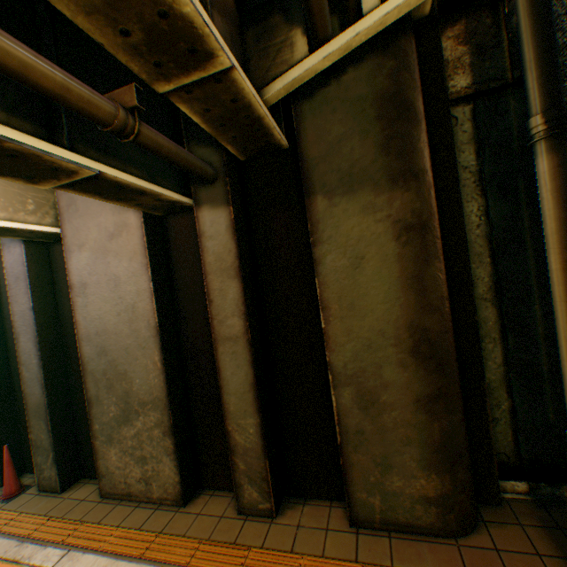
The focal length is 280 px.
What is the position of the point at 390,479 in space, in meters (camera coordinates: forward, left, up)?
(3.15, -1.18, -2.18)

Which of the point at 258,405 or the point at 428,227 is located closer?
the point at 428,227

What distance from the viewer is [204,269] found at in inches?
144

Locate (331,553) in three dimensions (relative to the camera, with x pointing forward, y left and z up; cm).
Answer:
(301, -51, -287)

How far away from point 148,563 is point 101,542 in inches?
32.9

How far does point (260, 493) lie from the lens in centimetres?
361

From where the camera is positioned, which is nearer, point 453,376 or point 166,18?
point 166,18

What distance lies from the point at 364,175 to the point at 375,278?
1.12 meters

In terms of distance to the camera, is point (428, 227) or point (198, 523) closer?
point (428, 227)

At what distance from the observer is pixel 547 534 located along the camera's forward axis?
9.50ft

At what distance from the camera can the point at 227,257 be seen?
11.7 feet

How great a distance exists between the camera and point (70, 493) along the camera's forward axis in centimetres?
457

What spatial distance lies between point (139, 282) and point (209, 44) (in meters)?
3.03

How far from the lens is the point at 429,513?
10.0ft

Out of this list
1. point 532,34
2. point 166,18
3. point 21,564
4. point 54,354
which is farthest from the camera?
point 54,354

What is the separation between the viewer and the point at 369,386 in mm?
3158

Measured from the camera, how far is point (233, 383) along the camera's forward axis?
363 centimetres

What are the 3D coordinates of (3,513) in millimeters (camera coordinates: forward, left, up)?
(4320, 4260, -3504)

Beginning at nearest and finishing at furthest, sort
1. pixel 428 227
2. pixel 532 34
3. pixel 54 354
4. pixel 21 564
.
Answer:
pixel 532 34
pixel 428 227
pixel 21 564
pixel 54 354

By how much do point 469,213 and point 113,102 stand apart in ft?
12.8

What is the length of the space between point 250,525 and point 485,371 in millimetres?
3506

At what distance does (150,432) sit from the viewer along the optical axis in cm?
407

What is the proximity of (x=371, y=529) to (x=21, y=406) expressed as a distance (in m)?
6.30
